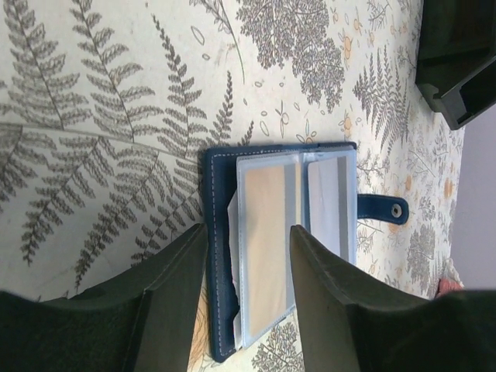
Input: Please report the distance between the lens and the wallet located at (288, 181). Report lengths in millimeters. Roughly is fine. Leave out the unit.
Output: 193
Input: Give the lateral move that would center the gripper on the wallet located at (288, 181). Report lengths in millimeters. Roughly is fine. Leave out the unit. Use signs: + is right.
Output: 23
